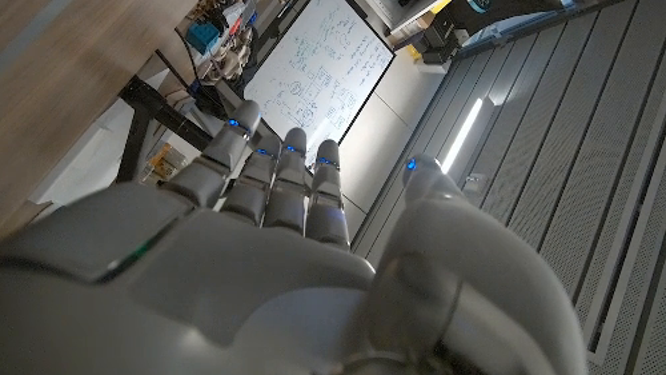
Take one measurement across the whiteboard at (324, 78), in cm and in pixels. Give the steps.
Physical size ≈ 77.7 cm
Edges: (279, 44), (360, 106)
Size in the image = √((360 - 279)² + (106 - 44)²) = 102 px
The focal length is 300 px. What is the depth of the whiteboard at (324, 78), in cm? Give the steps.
Depth = focal length · physical size / size in the image = 300 · 77.7 / 102 = 228.5 cm
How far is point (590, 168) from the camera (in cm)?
143.6
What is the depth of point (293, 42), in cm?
225.2
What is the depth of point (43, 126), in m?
0.356
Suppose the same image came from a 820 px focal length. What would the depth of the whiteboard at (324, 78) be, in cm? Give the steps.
Depth = focal length · physical size / size in the image = 820 · 77.7 / 102 = 624.6 cm
